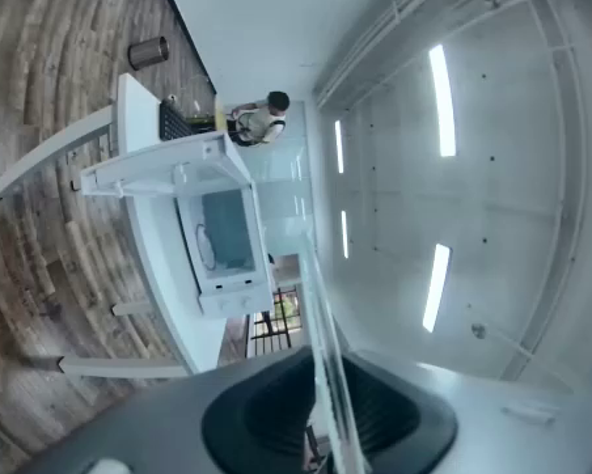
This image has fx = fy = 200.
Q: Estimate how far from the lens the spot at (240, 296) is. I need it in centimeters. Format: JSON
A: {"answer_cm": 58.2}
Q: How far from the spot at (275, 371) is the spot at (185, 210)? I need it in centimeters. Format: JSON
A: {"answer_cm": 57.2}
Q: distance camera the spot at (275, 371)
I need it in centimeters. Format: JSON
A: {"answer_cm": 7.5}
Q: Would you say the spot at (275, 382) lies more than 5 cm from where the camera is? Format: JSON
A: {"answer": true}
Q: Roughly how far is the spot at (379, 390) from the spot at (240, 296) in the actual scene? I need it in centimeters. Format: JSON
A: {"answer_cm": 57.2}
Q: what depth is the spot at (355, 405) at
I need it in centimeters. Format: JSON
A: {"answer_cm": 7.9}
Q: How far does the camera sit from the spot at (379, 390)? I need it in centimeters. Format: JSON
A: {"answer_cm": 6.2}
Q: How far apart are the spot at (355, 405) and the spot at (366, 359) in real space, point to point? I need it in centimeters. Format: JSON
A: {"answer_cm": 2.9}
